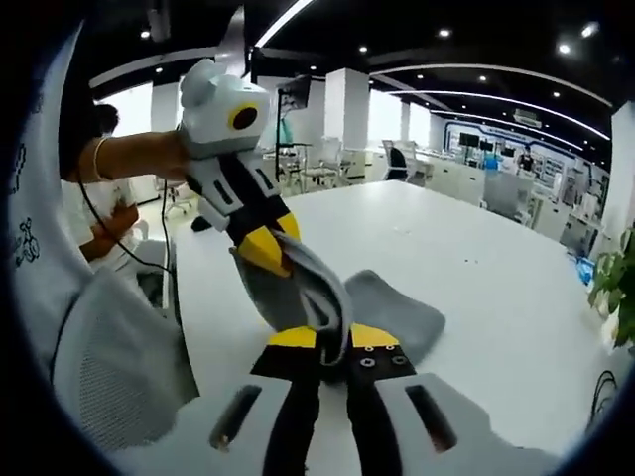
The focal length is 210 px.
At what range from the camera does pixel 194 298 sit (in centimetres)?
31.8

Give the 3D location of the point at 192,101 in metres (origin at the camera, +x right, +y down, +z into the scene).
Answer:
(-0.113, -0.110, 0.124)

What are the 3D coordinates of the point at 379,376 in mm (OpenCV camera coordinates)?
(18, 51, 60)

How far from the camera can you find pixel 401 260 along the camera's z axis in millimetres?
447

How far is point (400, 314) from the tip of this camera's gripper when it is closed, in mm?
218

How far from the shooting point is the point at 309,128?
467.2cm

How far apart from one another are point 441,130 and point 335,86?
407.6cm

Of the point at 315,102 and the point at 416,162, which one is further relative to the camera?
the point at 315,102

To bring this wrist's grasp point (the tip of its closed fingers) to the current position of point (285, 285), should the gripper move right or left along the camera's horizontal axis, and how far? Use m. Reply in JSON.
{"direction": "left", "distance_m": 0.048}

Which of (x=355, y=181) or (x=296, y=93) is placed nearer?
(x=296, y=93)

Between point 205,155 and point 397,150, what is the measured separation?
2773 millimetres

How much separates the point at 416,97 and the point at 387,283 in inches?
276.01

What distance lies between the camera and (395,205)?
78.4 cm

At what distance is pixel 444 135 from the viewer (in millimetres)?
5828

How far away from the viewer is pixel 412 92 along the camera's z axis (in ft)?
15.53

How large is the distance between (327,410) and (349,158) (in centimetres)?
422.8

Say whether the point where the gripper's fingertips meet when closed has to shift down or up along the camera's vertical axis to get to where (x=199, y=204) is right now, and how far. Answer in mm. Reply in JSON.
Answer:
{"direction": "up", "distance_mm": 78}

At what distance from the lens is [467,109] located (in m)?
4.79

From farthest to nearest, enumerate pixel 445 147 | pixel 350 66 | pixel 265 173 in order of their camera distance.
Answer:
1. pixel 445 147
2. pixel 350 66
3. pixel 265 173

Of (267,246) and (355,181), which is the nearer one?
(267,246)

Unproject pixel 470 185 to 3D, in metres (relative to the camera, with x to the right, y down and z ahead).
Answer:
(1.744, -0.563, 2.087)

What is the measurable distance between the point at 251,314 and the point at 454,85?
235.54 inches

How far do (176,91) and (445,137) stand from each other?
7956mm

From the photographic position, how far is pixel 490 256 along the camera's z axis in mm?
448

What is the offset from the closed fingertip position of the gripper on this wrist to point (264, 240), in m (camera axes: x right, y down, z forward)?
(-0.062, -0.049, 0.034)

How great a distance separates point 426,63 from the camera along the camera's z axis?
9.240ft

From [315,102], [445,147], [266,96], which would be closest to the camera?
[266,96]
